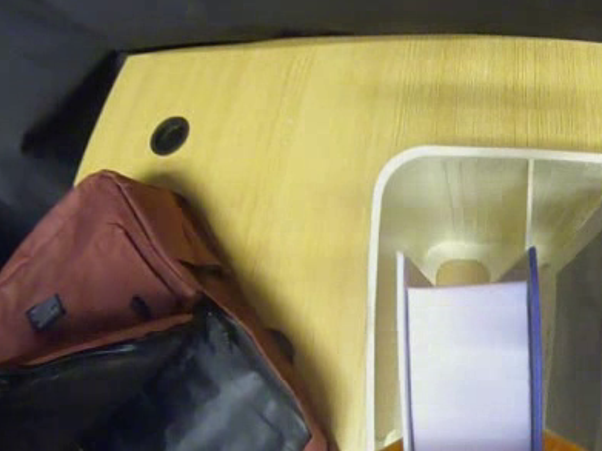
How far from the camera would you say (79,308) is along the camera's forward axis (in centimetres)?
43.2

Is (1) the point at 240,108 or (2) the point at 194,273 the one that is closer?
(2) the point at 194,273

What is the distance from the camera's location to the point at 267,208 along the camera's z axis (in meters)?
0.508

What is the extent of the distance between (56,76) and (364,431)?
24.02 inches

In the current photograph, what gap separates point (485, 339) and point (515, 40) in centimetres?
48.9

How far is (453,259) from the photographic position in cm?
40.4

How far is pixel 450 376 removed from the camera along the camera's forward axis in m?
0.109

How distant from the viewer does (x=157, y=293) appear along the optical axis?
40.5 cm

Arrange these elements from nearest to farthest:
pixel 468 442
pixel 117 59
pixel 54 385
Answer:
pixel 468 442 < pixel 54 385 < pixel 117 59

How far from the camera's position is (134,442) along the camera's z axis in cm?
45.7

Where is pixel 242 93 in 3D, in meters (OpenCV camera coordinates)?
(-0.077, -0.175, 0.573)

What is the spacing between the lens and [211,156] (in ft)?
1.827

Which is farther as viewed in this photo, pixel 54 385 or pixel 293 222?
pixel 293 222

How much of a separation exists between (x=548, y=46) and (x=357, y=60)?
0.216 meters

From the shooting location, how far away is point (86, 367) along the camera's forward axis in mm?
319

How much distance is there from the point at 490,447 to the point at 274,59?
22.01 inches

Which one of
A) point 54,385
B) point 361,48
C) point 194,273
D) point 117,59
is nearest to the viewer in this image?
point 54,385

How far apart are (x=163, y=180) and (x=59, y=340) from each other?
9.48 inches

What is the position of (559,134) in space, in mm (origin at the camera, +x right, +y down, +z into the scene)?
(247, -104, 427)

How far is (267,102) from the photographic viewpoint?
21.86 inches

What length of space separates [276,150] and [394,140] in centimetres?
12.8

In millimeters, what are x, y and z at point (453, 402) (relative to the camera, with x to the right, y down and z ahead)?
(34, 48, 107)

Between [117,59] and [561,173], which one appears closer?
[561,173]
